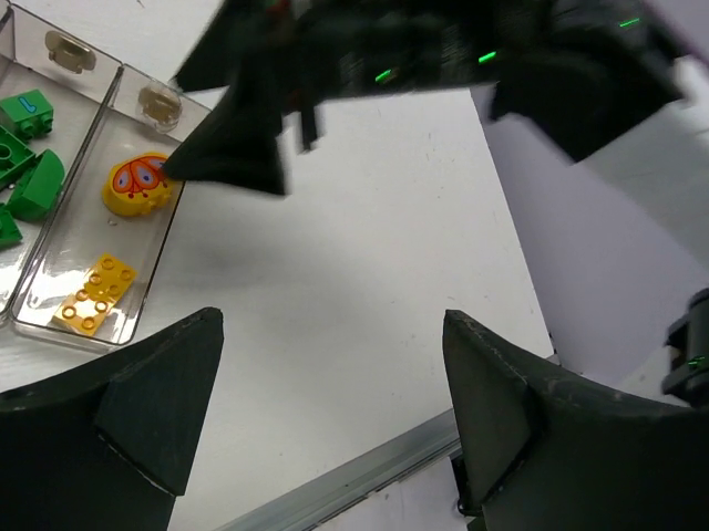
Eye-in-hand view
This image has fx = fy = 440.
Distance from the claw tips to the orange lego seen at x=86, y=306 is estimated at 278mm.
The depth of the green lego seen at x=26, y=113 is 338mm.
To line the gripper up with the green lego seen at x=26, y=113, it needs to move 248mm to the left.
